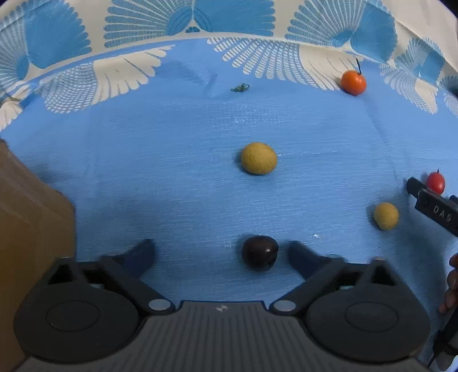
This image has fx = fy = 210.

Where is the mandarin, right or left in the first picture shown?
right
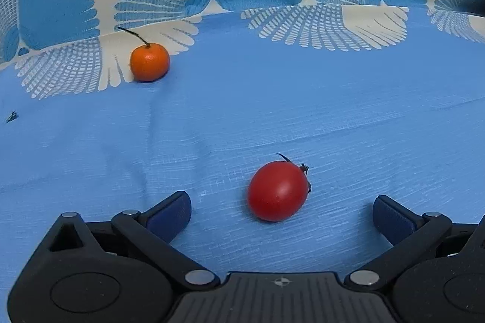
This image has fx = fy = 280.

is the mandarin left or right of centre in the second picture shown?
left
